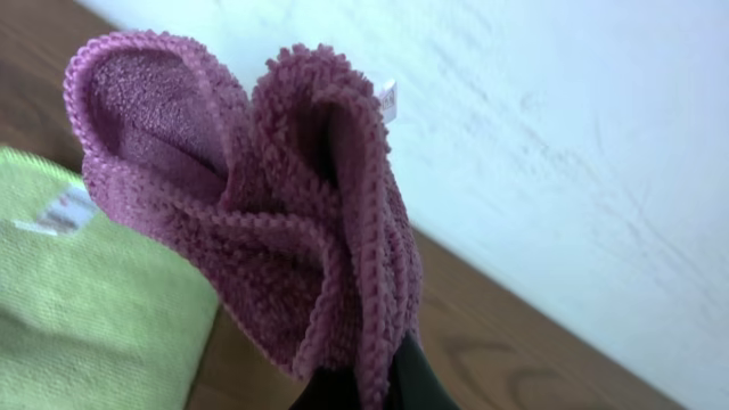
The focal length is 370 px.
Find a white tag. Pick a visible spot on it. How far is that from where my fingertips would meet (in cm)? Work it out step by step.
Where the fingertips would meet: at (363, 336), depth ~ 9.5 cm
White tag: at (388, 95), depth ~ 32.7 cm
Forward = object depth - fingertip depth = 32.7 - 9.5 = 23.2 cm
Right of the fingertips ~ 2.0 cm
Down from the fingertips ~ -13.2 cm
Distance = sqrt(forward**2 + right**2 + down**2) = sqrt(23.2**2 + 2.0**2 + (-13.2)**2) = 26.8 cm
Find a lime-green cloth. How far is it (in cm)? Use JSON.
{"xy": [107, 301], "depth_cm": 20.3}
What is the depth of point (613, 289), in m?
0.445
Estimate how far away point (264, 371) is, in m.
0.268
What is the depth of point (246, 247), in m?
0.093
